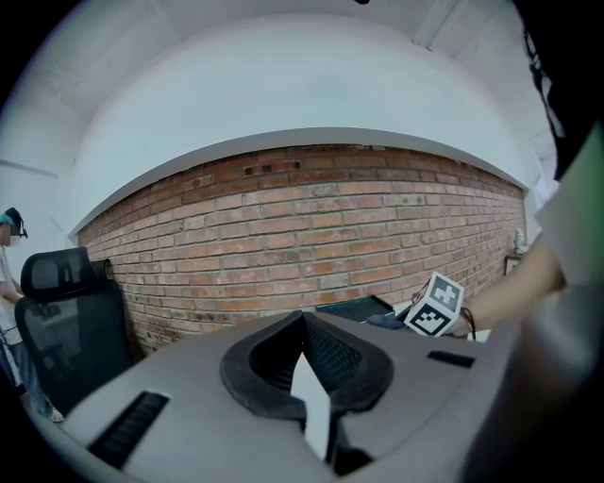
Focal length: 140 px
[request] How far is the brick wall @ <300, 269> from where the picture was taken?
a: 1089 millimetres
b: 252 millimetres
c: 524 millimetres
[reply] c
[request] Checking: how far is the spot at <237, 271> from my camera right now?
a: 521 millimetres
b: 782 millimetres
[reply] a
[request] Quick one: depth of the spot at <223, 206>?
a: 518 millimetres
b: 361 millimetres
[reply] a
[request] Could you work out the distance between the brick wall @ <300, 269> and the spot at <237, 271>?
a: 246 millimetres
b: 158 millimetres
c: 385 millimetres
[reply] a
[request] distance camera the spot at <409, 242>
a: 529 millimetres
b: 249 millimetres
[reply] a
